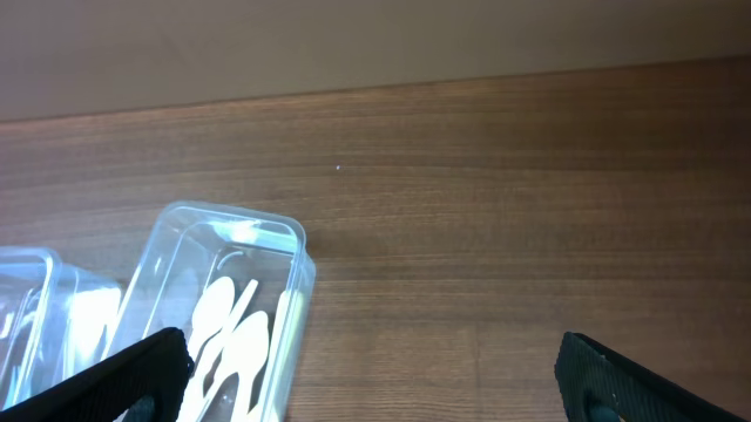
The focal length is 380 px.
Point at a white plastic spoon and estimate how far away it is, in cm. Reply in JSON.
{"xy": [212, 310], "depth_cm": 38.5}
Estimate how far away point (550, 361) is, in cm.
35.2
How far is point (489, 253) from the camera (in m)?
0.39
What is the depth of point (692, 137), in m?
0.42
